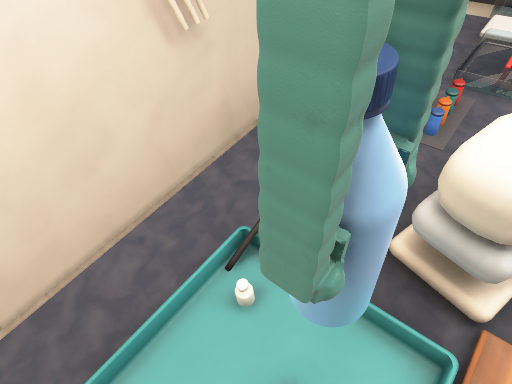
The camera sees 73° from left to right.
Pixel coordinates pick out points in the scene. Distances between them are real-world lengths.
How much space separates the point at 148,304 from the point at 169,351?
0.296 ft

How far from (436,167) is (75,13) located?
109.6 cm

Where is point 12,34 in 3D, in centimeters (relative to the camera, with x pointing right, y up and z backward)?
(-66.9, 43.3, -94.6)

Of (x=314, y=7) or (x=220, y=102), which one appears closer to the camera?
(x=314, y=7)

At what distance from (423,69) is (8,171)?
125.9 cm

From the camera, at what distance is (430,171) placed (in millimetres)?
695

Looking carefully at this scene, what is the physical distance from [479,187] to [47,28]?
3.807ft

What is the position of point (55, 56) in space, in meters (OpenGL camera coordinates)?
(-0.614, 0.415, -1.054)

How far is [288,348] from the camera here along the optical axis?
48.7 centimetres

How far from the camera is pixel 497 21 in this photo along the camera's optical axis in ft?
3.448

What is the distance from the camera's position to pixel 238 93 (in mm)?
1818

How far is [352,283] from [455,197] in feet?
0.822

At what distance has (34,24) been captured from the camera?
97.6 centimetres

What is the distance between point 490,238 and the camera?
15.88 inches

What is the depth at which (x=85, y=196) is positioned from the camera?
4.431 feet

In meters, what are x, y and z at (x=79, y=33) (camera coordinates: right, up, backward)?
(-0.553, 0.497, -1.079)

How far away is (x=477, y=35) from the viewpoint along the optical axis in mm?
1049

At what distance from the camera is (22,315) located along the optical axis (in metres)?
1.344

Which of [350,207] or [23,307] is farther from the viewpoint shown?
[23,307]

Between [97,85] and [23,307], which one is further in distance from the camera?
[23,307]

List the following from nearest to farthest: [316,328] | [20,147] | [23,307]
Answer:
[316,328]
[20,147]
[23,307]

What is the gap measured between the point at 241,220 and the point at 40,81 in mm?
841

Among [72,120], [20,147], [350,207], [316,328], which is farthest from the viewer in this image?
[72,120]
